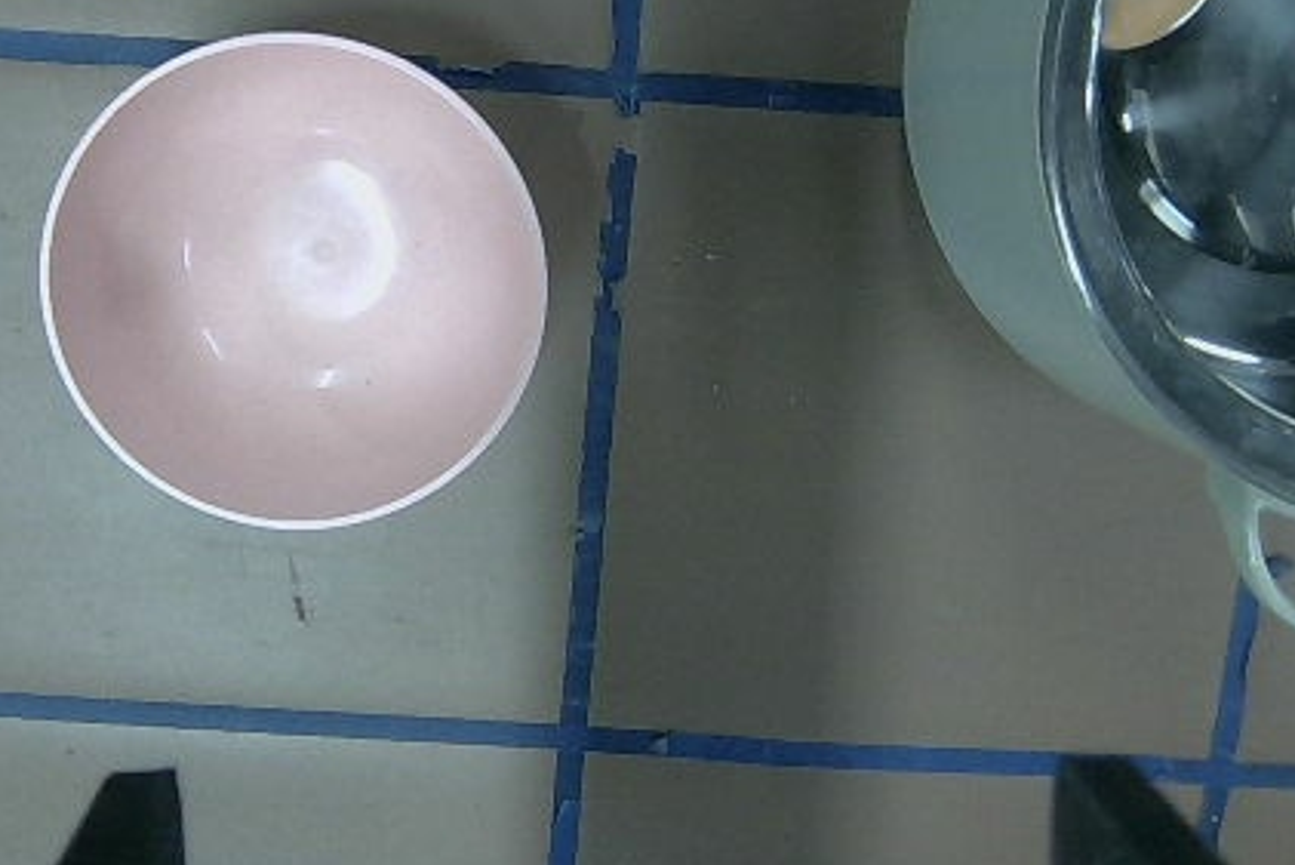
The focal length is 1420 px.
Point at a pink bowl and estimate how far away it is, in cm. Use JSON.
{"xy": [293, 253], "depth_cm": 47.6}
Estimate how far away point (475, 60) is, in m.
0.474
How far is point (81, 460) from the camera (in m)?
0.500
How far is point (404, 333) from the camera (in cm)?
47.7
